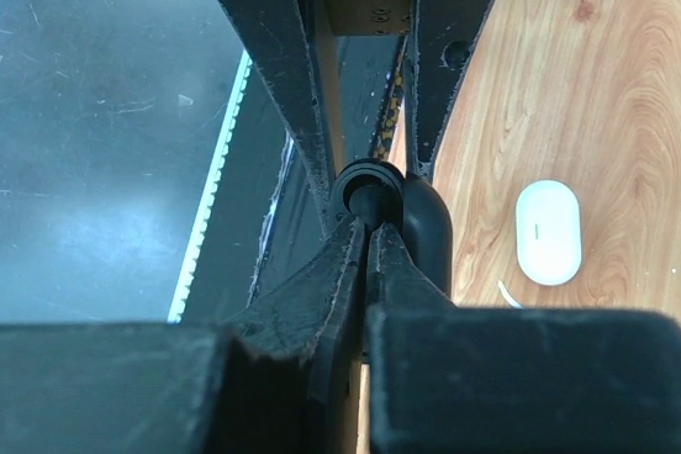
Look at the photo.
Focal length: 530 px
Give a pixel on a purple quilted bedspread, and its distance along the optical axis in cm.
I don't see a purple quilted bedspread.
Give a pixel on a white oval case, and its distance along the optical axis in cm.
549,232, 33 centimeters
